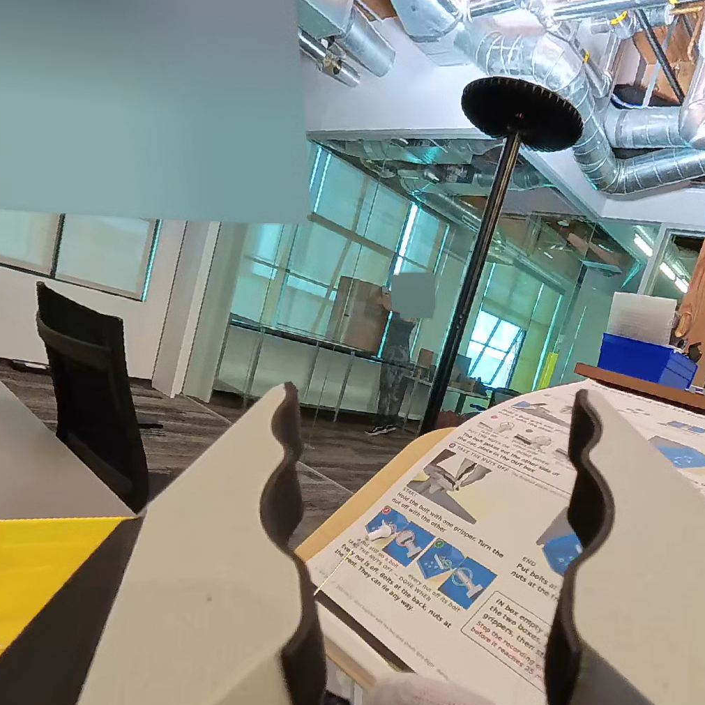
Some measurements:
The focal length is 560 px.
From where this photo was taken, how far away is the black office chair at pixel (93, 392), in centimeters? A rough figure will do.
138 centimeters
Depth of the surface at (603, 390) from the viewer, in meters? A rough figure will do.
0.59 meters
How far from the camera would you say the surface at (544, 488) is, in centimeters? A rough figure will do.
43 centimeters
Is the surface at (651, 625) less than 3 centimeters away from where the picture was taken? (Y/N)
N
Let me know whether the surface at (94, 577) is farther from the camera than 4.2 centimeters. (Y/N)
Y
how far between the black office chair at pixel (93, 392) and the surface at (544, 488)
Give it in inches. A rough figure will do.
47 inches
